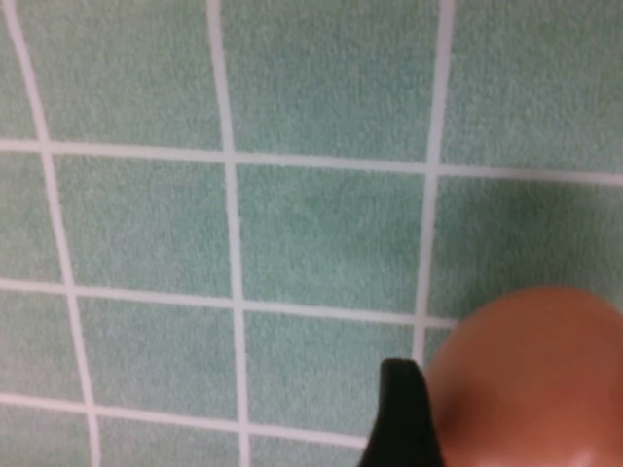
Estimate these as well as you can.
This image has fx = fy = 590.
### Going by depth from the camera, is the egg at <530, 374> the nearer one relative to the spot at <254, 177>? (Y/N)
Y

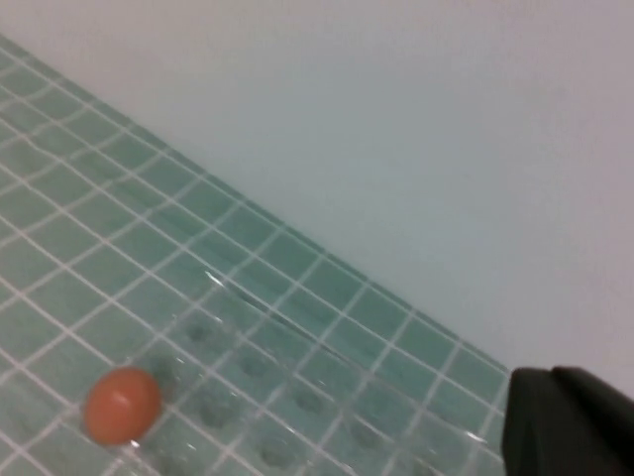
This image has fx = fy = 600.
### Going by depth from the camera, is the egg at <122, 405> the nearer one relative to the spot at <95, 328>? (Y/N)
Y

